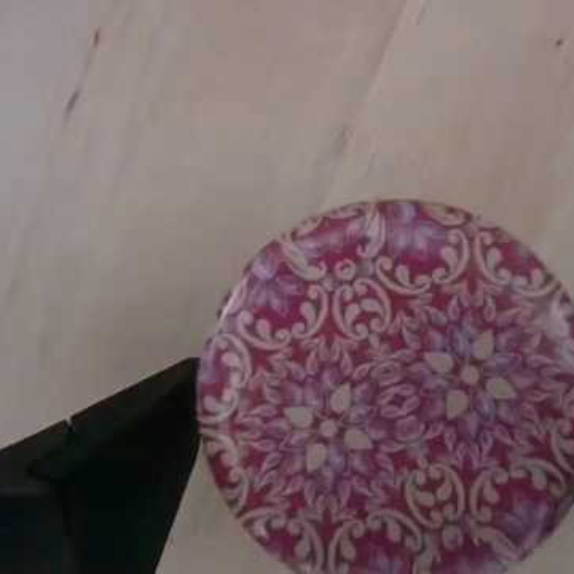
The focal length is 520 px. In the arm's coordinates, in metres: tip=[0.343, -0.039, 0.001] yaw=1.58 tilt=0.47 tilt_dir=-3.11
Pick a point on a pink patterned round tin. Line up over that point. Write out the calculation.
Pink patterned round tin: at (401, 370)
Going straight down, the gripper lands at: (369, 382)
Offset right in the picture ≈ 0.002 m
Offset up in the picture ≈ 0.003 m
Picture right, in the arm's axes = (cos(yaw), sin(yaw)) = (cos(1.58), sin(1.58)) = (-0.009, 1.000)
Picture up, in the arm's axes = (-sin(yaw), cos(yaw)) = (-1.000, -0.009)
Move = offset right × picture right + offset up × picture up = 0.002 × (-0.009, 1.000) + 0.003 × (-1.000, -0.009) = (-0.003, 0.002) m
New position = tip + move = (0.343, -0.039) + (-0.003, 0.002) = (0.340, -0.037) m
Length of the move = √((-0.003)² + 0.002²) = 0.004 m
Lined up before moving (within 0.02 m)? 0.004 < 0.02, so yes
